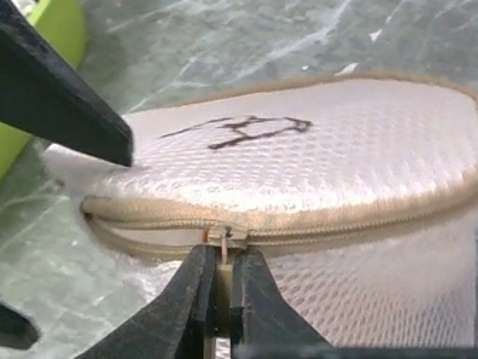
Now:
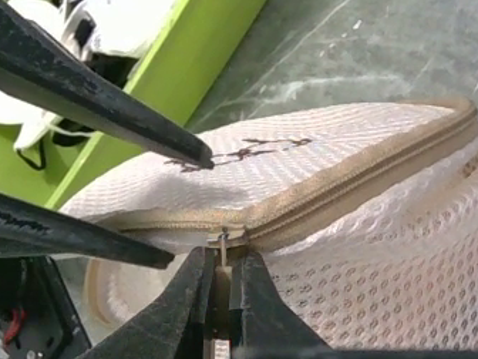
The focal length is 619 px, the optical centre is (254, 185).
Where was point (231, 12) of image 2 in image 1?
hidden
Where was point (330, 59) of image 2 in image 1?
hidden
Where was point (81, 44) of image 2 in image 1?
out of view
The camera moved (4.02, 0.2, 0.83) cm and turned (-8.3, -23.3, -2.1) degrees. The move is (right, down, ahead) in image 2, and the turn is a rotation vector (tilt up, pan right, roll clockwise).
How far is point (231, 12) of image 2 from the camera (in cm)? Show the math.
In image 1: hidden, so can't triangulate
Estimated depth ≈ 44.0 cm
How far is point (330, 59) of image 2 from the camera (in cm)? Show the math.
In image 1: hidden, so can't triangulate
Estimated depth ≈ 41.9 cm
